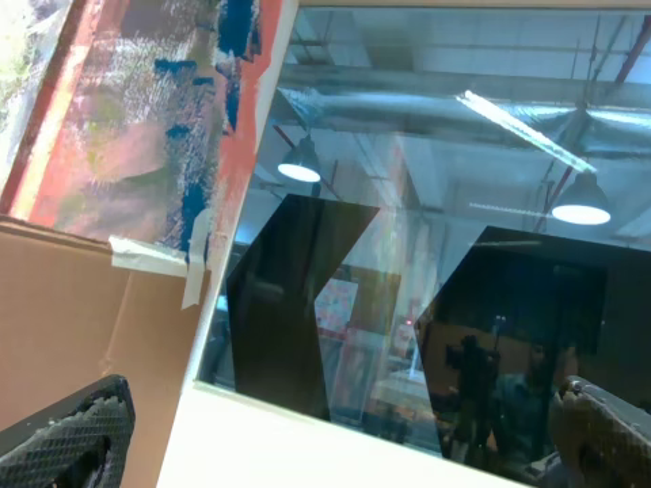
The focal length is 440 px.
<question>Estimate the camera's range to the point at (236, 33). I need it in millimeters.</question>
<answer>Close to 836 mm.</answer>
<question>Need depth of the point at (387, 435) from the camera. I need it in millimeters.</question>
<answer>It's about 784 mm away.</answer>
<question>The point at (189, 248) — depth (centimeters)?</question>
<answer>I'd say 81.9 cm.</answer>
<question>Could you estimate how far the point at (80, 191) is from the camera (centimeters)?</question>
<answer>It's about 60.0 cm away.</answer>
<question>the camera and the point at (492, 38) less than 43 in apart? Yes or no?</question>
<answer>Yes.</answer>
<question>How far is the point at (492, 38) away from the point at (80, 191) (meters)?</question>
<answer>About 0.762 m, straight-line.</answer>
